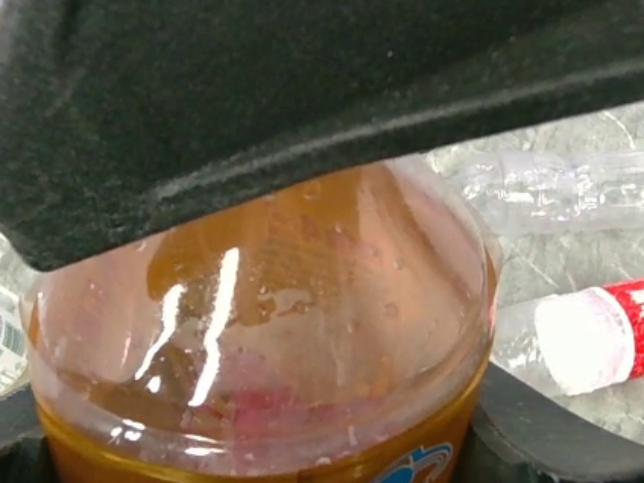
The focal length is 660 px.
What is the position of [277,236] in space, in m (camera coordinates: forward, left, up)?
(0.074, 0.005, 0.001)

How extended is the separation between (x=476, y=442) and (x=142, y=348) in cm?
4.0

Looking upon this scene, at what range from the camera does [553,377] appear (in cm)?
44.6

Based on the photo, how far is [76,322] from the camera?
0.244 feet

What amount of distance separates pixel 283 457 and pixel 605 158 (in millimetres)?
493

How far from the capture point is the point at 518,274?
49.8 centimetres

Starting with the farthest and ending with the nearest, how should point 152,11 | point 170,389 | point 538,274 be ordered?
1. point 538,274
2. point 170,389
3. point 152,11

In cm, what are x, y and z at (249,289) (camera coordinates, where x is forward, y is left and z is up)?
(7.2, 0.8, -0.5)

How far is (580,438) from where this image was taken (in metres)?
0.08

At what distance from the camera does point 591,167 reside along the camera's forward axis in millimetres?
494

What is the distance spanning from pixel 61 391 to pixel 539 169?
47.2 centimetres

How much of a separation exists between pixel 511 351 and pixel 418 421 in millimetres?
412

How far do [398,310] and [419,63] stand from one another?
3.2cm

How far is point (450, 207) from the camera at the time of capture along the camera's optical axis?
88 millimetres

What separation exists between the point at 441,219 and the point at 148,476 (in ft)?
0.15

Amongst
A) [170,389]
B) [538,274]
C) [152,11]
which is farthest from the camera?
[538,274]

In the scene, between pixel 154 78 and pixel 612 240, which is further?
pixel 612 240

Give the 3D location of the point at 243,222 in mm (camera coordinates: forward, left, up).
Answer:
(74, 9, 2)

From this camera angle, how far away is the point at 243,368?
69 mm

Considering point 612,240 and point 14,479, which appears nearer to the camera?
point 14,479

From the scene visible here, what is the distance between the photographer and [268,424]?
0.07 meters

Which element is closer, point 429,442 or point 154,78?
point 154,78

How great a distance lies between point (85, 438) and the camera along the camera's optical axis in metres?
0.07
